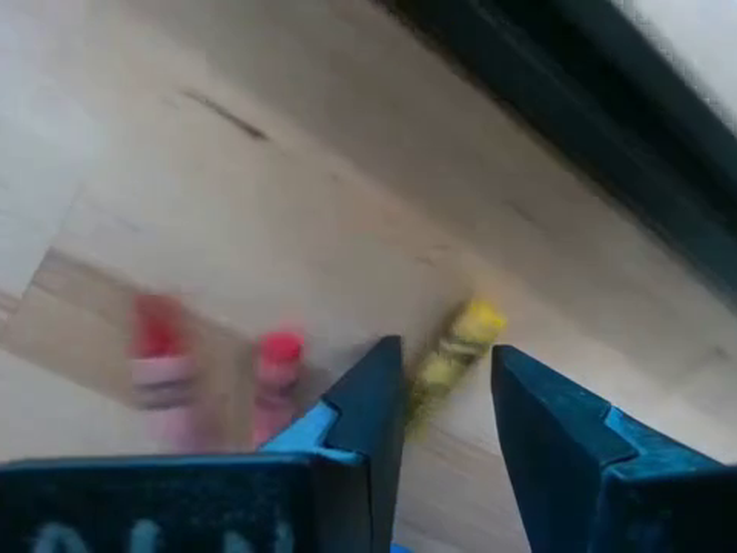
depth of the point at (495, 185) (inches):
3.8
the point at (393, 463)/the point at (100, 400) closer to camera:
point at (393, 463)
nearest pick (the point at (241, 389), the point at (281, 114)):
point at (281, 114)
distance the point at (281, 114) to the point at (241, 389) (inches):
2.3
more remote of the point at (641, 46) and the single yellow crayon at (459, 341):
single yellow crayon at (459, 341)
sensor-to-point at (375, 232) distance (inches):
3.9
d(the single yellow crayon at (459, 341), the point at (100, 400)) (inches):
3.1
spatial distance the point at (641, 46) to the point at (375, 232) (inches):
2.2
